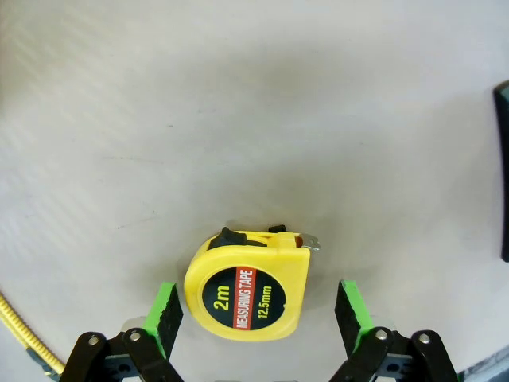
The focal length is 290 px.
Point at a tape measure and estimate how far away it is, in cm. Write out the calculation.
Position in the image: (244, 282)
Edges: (190, 264), (303, 296)
Size in the image = sqrt((303 - 190)**2 + (296 - 264)**2) = 117 px
Actual size ~ 5.4 cm
Distance = focal length * actual size / size in the image = 290 * 5.4 / 117 = 13.4 cm
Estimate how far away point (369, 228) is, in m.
0.14
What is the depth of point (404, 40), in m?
0.11
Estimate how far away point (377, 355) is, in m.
0.08
